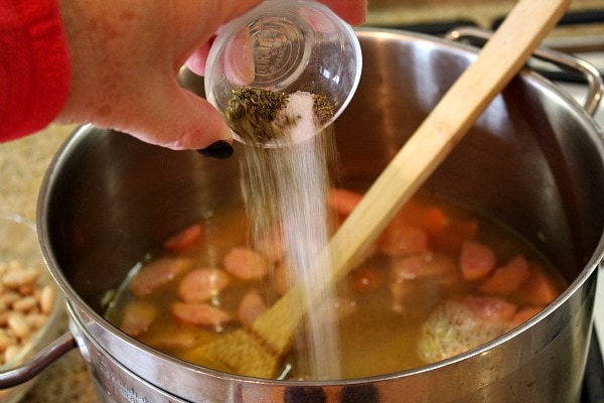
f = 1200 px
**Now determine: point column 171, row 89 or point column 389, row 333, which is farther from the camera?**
Point column 389, row 333.

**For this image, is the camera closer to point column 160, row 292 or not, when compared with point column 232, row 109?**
Nope.

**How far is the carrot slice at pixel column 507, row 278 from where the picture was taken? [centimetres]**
Around 63.7cm.

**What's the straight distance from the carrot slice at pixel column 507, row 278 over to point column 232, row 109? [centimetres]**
Around 20.4cm.

